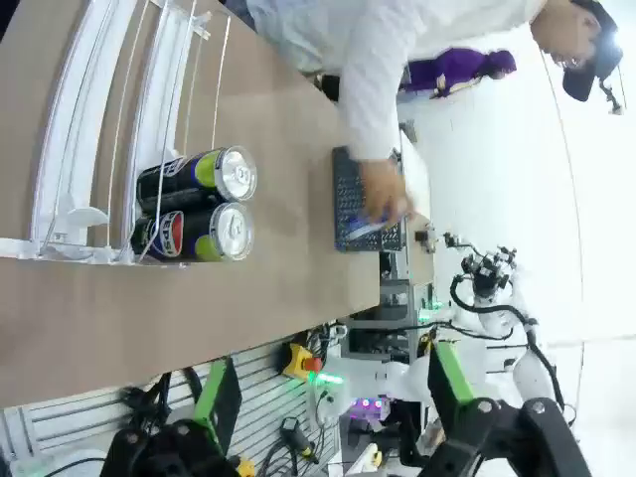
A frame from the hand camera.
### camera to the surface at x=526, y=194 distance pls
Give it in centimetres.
Around 350.7 centimetres

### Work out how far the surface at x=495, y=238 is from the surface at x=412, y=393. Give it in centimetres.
Around 324.3 centimetres

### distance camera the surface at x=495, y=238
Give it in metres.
Around 3.654 metres

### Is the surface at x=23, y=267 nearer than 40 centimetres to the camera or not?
Yes

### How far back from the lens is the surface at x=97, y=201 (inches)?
Around 13.5 inches

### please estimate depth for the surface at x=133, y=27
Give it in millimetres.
Around 368 millimetres

